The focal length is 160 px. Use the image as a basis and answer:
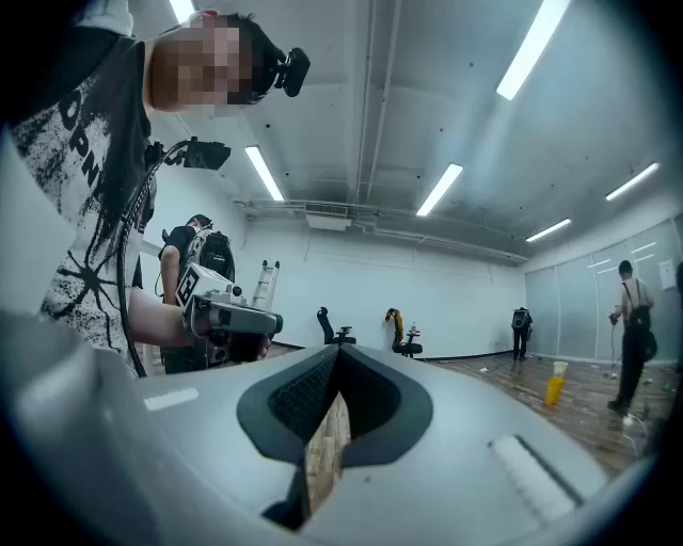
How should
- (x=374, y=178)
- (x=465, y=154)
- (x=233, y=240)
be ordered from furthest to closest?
(x=233, y=240), (x=374, y=178), (x=465, y=154)

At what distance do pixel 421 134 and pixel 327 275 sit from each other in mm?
3325

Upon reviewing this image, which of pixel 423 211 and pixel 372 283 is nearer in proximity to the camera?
pixel 423 211

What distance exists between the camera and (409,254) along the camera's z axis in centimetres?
386.2

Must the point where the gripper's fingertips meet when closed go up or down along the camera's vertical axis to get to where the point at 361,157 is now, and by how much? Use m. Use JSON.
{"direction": "up", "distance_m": 1.931}

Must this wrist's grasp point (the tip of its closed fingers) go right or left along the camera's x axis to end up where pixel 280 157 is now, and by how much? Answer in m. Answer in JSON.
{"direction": "left", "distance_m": 1.144}

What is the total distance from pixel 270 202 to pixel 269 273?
1.737 m

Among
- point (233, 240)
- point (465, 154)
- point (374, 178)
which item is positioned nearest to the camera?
point (465, 154)

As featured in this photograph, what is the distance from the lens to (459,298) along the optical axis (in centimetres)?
353.6

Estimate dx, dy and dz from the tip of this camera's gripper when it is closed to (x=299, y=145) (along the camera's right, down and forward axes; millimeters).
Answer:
(-730, -2111, 2198)

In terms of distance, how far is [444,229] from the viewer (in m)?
3.585

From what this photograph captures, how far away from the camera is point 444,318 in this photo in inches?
135.25

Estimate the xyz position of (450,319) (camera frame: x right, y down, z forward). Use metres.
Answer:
(2.651, 1.294, 3.419)

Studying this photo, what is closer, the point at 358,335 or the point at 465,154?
the point at 465,154

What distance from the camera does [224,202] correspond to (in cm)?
303.0

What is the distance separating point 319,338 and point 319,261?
1801 millimetres

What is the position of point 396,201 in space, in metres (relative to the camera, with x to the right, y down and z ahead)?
(1.262, -1.551, 3.534)

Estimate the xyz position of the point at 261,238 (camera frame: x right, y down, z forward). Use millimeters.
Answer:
(-2175, -767, 4036)

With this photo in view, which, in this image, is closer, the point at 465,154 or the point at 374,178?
the point at 465,154

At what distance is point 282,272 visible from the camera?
3818mm

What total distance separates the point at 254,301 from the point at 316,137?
3.604 m

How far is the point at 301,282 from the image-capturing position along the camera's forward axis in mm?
3760

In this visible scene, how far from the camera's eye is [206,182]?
2.387 m

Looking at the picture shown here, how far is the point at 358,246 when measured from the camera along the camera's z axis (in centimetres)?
393.7

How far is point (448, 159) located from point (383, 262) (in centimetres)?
257.1

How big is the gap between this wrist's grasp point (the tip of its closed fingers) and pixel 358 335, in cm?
368.2

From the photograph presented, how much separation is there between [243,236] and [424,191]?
15.219 ft
